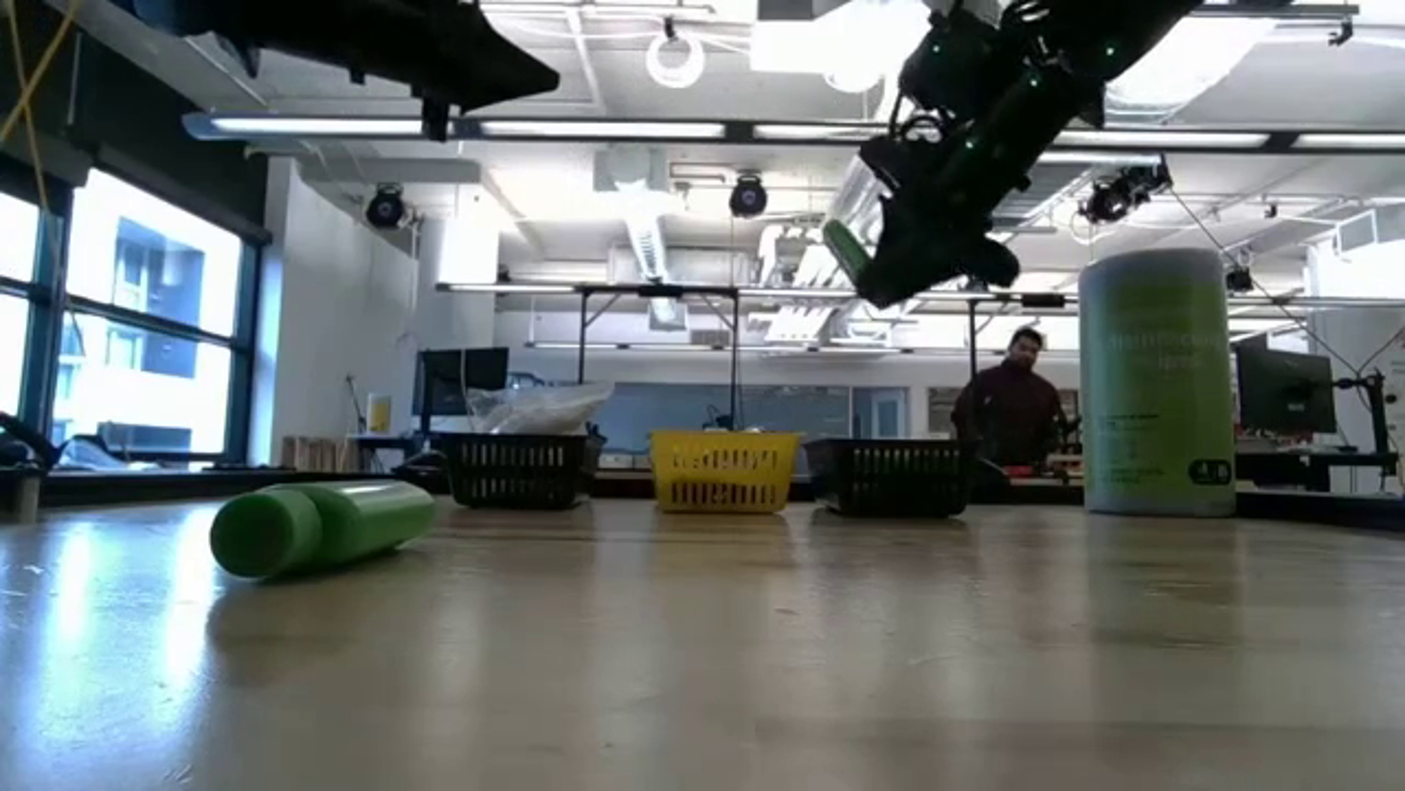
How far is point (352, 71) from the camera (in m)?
0.514
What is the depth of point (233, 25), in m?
0.465
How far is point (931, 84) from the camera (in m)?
0.574
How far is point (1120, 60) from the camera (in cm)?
52.1
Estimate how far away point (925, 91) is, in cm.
58.4
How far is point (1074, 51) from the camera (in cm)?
50.9
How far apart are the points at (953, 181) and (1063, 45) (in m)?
0.116
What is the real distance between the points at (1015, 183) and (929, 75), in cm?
11.3
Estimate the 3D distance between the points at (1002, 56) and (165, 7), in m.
0.578
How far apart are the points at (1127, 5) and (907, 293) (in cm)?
23.9
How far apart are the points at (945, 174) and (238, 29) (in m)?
0.498
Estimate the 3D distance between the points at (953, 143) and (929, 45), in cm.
8.1
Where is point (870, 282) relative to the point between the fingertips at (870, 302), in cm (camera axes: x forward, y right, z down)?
-1.5, -0.3, -1.4
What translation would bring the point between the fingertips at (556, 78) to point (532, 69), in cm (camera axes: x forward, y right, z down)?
-1.8, -1.5, 0.1
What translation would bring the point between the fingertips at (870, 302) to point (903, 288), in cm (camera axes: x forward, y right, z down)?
-0.6, 2.5, -1.0
